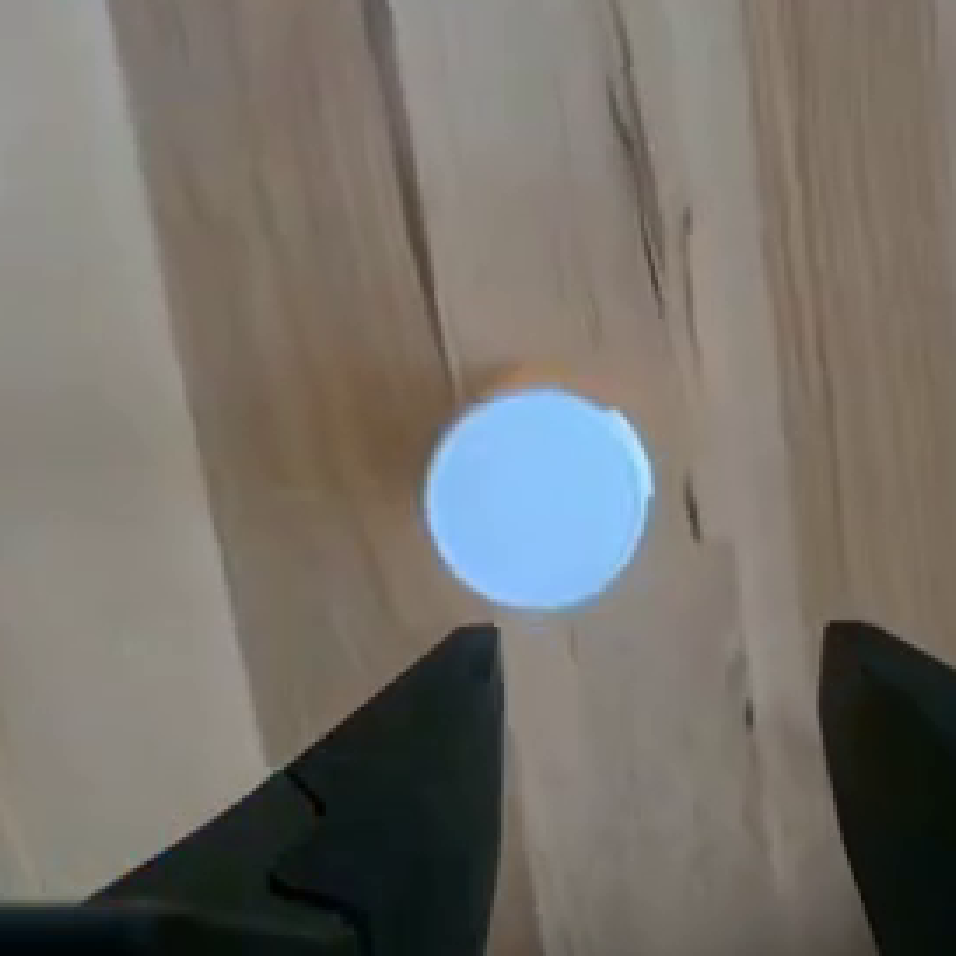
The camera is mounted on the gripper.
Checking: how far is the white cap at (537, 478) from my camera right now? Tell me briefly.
13.2cm, roughly.
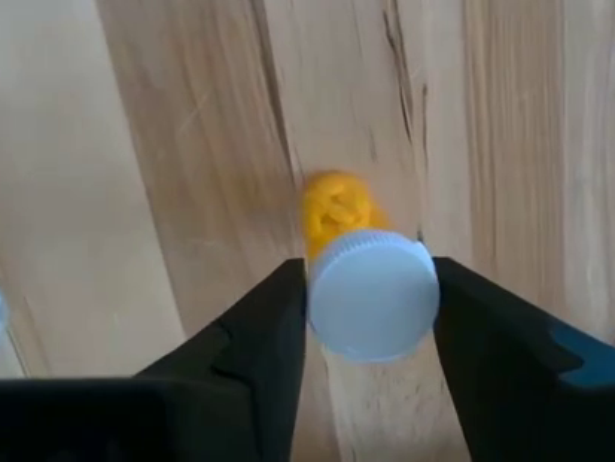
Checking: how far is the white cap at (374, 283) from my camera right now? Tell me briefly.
9.2cm, roughly.
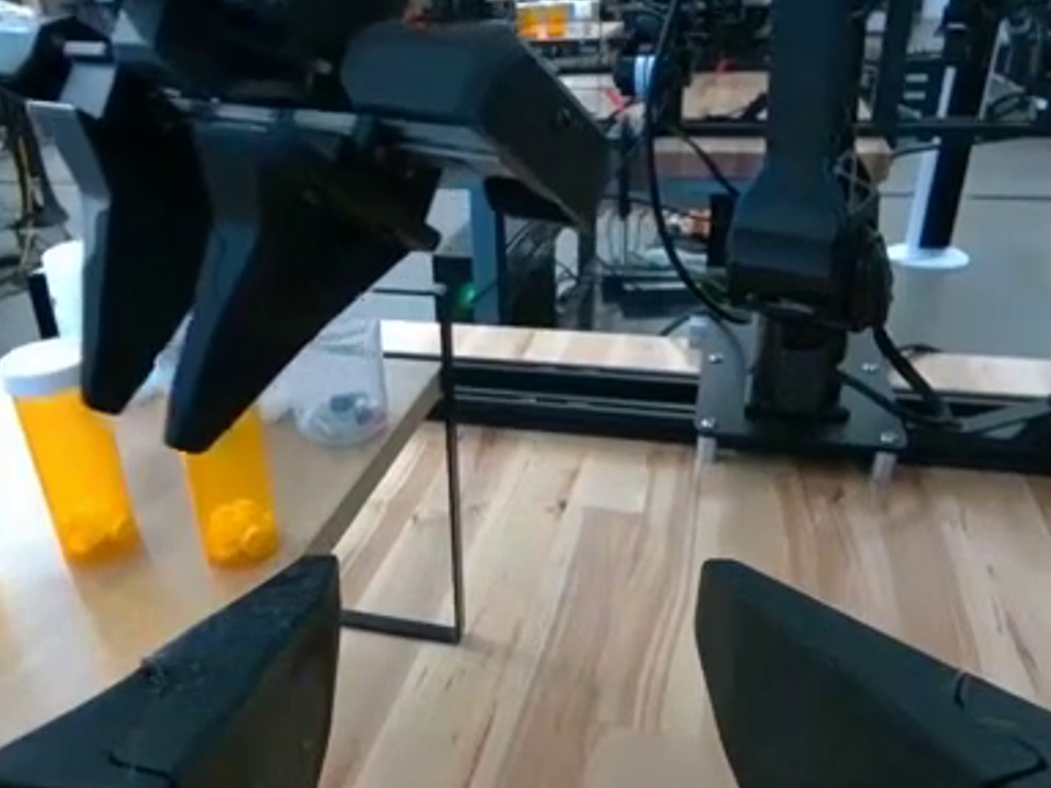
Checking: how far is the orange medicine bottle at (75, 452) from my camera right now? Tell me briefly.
24.0cm, roughly.
